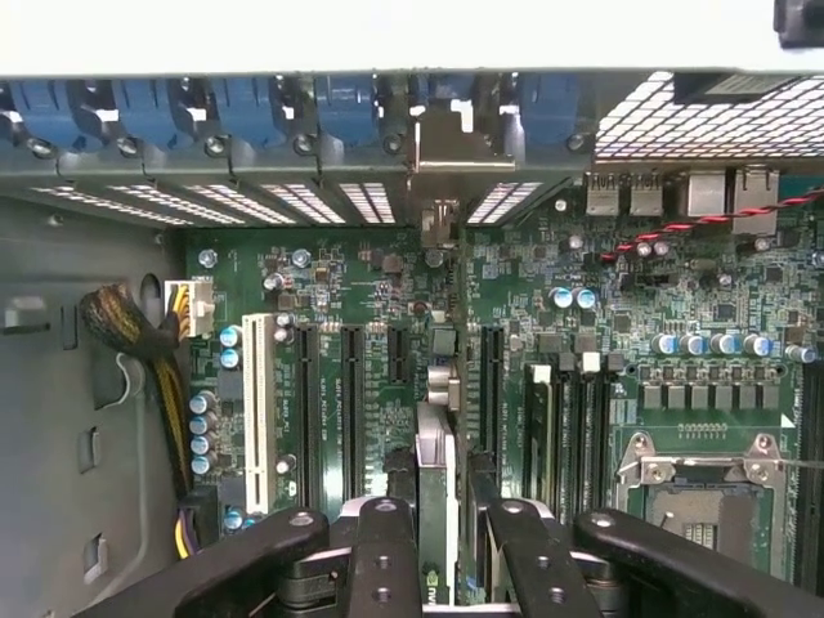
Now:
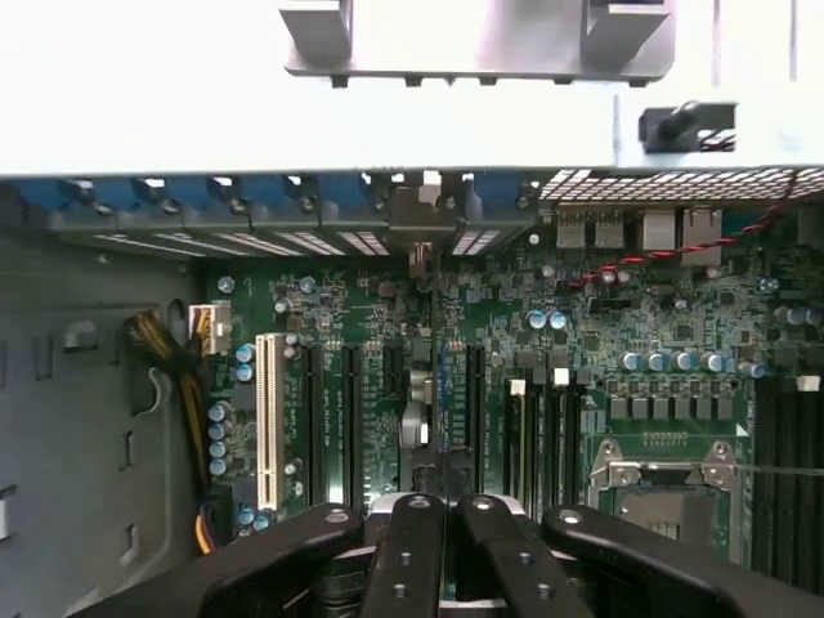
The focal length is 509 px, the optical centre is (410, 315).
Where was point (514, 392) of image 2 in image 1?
[538, 379]
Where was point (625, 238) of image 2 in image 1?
[663, 205]
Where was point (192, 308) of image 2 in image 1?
[168, 284]
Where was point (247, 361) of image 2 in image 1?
[233, 345]
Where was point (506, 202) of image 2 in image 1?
[556, 142]
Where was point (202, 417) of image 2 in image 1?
[182, 409]
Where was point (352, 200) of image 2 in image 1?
[361, 136]
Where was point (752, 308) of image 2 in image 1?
[801, 285]
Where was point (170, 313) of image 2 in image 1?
[143, 290]
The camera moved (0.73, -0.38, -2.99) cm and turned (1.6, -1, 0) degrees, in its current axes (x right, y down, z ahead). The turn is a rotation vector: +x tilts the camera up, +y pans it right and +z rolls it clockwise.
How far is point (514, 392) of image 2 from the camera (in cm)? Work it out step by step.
Match in image 1: (538, 379)
Lens distortion: small
Without the rotation = (538, 379) rotated by (-1.6, 1, 0) degrees = (548, 394)
Disparity in x = 548 - 514 = 34 px
Pixels from centre = 548 - 410 = 138 px
Depth = (focal length · move right - pixels from centre · move ahead) / disparity = (509 · 0.73 - 138 · (-2.99)) / 34 = (371.57 - (-412.62)) / 34 = 784.19 / 34 = 23.1 cm
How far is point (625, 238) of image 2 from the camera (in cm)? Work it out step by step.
Match in image 1: (663, 205)
Lens distortion: small
Without the rotation = (663, 205) rotated by (-1.6, 1, 0) degrees = (673, 219)
Disparity in x = 673 - 625 = 48 px
Pixels from centre = 673 - 410 = 263 px
Depth = (focal length · move right - pixels from centre · move ahead) / disparity = (509 · 0.73 - 263 · (-2.99)) / 48 = (371.57 - (-786.37)) / 48 = 1157.94 / 48 = 24.1 cm
